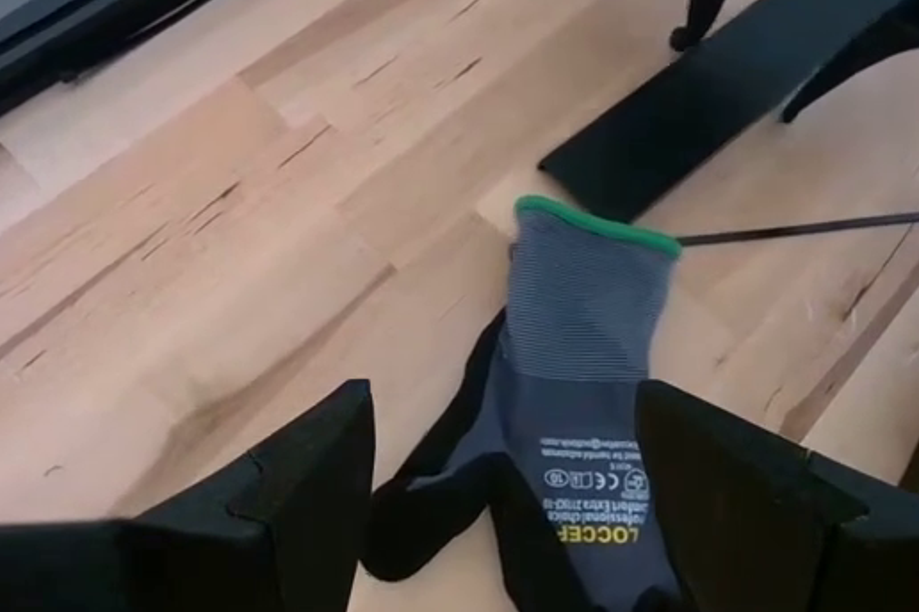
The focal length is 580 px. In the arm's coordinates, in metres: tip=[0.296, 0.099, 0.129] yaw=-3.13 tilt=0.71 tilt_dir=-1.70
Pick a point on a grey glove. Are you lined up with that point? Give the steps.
Grey glove: pixel (572, 397)
Where the gripper would land if lowered straight down: (453, 463)
Offset right in the picture ~ 0.049 m
Offset up in the picture ~ 0.026 m
Picture right, in the arm's axes = (cos(yaw), sin(yaw)) = (cos(-3.13), sin(-3.13)) = (-1.000, -0.012)
Picture up, in the arm's axes = (-sin(yaw), cos(yaw)) = (0.012, -1.000)
Move = offset right * picture right + offset up * picture up = 0.049 * (-1.000, -0.012) + 0.026 * (0.012, -1.000) = (-0.049, -0.027) m
New position = tip + move = (0.296, 0.099) + (-0.049, -0.027) = (0.247, 0.072) m
Distance to move = sqrt((-0.049)**2 + (-0.027)**2) = 0.056 m
Lined up (within 0.02 m)? 0.056 >= 0.02, so no
